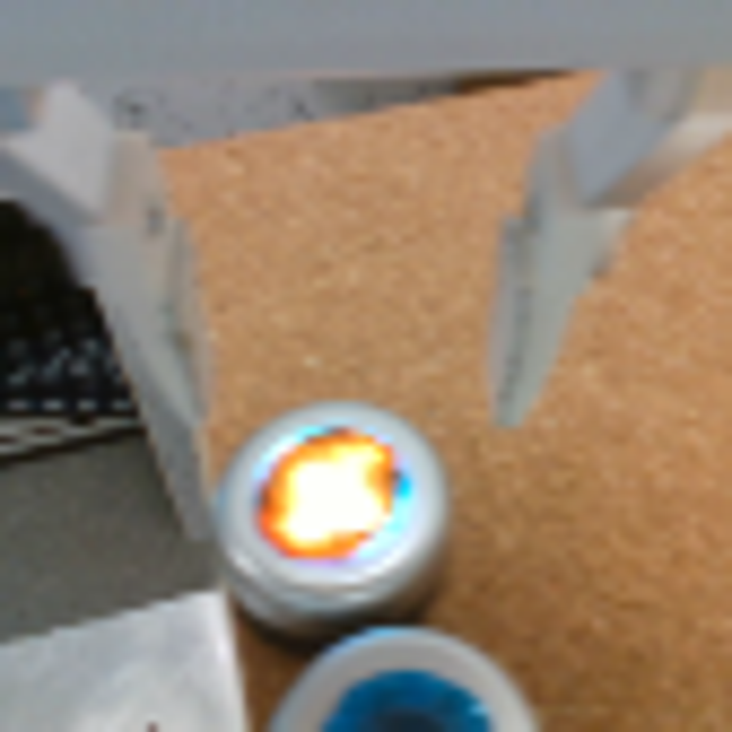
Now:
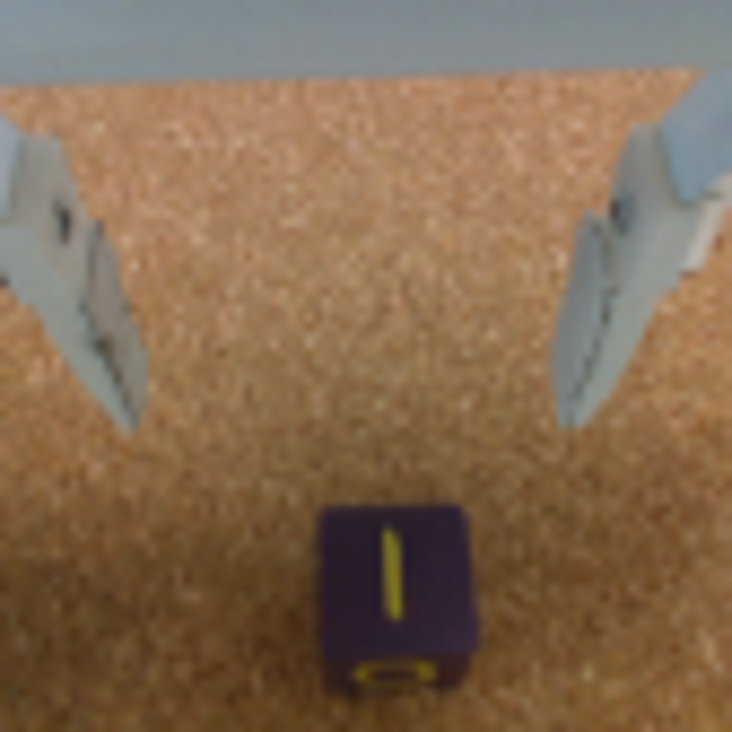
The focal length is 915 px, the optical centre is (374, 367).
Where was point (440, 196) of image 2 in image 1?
out of view
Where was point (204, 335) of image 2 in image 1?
[643, 483]
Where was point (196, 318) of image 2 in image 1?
[628, 467]
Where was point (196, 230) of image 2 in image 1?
[591, 384]
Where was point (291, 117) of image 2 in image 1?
[631, 268]
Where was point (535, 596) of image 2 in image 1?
out of view
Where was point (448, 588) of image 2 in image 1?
out of view
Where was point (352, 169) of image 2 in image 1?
[709, 311]
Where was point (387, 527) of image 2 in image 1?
out of view
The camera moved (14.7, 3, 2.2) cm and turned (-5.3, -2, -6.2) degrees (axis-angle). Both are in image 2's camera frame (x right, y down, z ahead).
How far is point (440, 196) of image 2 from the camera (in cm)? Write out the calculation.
Same point in image 1: out of view, so can't triangulate
Depth ≈ 30.8 cm
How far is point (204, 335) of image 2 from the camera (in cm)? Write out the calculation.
Same point in image 1: (643, 483)
Lens distortion: small
With the camera's turn undone = (643, 483) rotated by (5.3, 2, 6.2) degrees = (666, 429)
Parallax in x = 666 - 204 = 462 px
Pixels from centre = 666 - 374 = 292 px
Depth = (focal length × move right - pixels from centre × move ahead) / parallax = (915 × 14.7 - 292 × 2.2) / 462 = (13450.5 - 642.4) / 462 = 12808.1 / 462 = 27.7 cm
